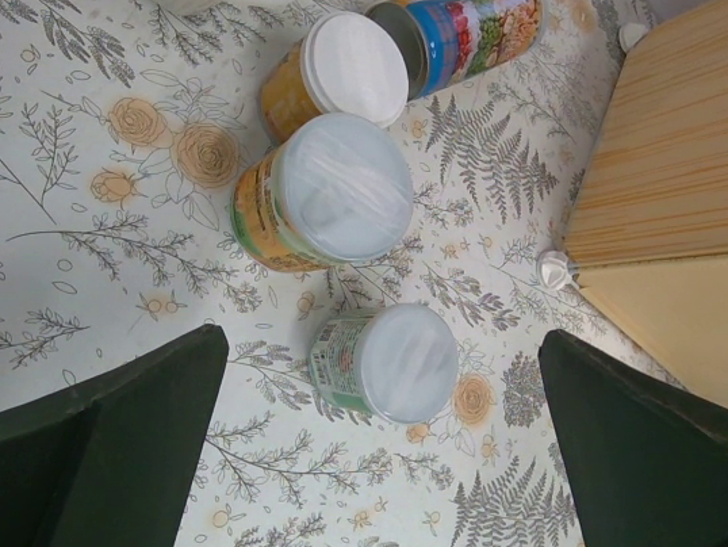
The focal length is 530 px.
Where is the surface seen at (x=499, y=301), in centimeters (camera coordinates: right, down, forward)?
(11.3, 2.3, 43.1)

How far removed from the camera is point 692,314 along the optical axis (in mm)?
421

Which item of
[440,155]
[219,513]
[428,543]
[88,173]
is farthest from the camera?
[440,155]

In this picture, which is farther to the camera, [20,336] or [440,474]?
[440,474]

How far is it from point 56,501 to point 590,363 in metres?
0.10

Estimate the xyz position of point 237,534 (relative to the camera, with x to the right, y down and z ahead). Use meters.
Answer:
(-0.073, 0.150, 0.303)

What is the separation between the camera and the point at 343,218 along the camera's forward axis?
25.9 centimetres

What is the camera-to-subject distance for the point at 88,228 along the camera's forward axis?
10.92 inches

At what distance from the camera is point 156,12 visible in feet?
1.00

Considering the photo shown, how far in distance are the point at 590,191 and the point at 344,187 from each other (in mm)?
312

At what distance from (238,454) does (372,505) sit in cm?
10.3

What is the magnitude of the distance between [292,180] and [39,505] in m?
0.19

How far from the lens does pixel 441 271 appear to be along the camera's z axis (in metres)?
0.40

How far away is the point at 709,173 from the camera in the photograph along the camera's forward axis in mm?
384

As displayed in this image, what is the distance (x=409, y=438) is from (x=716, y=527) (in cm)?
31.7

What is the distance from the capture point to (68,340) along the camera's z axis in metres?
0.27

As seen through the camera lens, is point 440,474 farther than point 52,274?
Yes

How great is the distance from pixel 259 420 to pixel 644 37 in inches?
21.50

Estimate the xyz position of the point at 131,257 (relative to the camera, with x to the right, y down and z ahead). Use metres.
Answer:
(-0.124, -0.008, 0.287)

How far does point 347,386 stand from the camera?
0.963 feet

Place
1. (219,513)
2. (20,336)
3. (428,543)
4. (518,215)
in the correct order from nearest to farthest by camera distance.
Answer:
(20,336) → (219,513) → (428,543) → (518,215)

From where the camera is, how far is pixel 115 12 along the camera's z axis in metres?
0.29

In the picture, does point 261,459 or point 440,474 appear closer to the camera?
point 261,459
